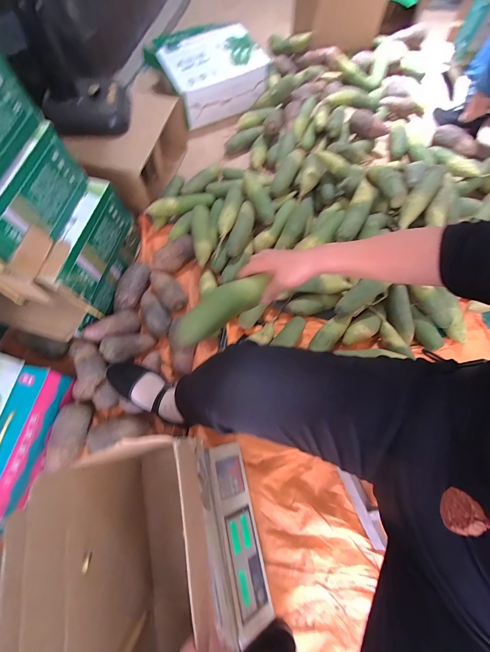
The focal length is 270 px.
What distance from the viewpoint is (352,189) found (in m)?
0.832

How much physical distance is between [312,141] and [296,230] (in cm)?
42.3

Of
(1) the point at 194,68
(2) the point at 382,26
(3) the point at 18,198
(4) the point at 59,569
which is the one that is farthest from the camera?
(2) the point at 382,26

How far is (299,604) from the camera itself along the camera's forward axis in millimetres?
582

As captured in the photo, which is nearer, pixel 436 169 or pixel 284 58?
pixel 436 169

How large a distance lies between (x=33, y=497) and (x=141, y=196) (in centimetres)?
83.9

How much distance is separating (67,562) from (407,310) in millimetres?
807

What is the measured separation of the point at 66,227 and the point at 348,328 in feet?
2.399

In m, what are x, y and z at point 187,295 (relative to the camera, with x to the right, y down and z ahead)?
(-0.169, -0.090, 0.815)

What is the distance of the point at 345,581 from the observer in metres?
0.598

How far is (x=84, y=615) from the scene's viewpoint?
327 mm

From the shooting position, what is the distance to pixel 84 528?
14.00 inches

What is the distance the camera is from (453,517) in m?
0.248

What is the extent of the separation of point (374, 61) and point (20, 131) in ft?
4.960

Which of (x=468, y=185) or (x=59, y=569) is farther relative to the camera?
(x=468, y=185)

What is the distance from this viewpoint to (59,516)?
307 mm

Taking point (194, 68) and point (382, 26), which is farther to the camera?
point (382, 26)

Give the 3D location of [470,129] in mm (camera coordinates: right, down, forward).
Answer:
(847, -739, 1033)

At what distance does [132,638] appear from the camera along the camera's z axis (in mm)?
402

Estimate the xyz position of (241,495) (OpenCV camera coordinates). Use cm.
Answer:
(-0.8, 39.1, 63.3)

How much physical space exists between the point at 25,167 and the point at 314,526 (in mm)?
931

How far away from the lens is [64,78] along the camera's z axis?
2.614 ft

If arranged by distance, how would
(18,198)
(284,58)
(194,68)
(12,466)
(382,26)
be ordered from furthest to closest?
(382,26)
(284,58)
(194,68)
(12,466)
(18,198)
